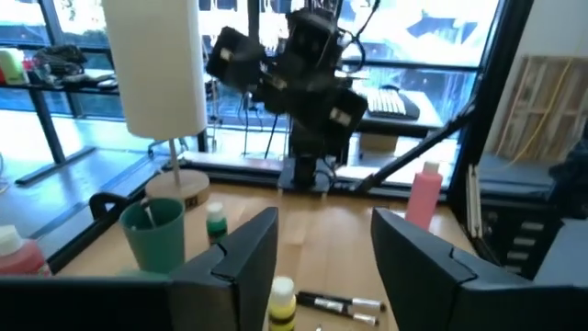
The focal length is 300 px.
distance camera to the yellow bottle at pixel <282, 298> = 34 centimetres
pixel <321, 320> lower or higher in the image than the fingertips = Lower
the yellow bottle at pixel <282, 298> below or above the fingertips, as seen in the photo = Below
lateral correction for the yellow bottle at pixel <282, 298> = Left
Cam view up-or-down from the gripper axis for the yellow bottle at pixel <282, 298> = Down
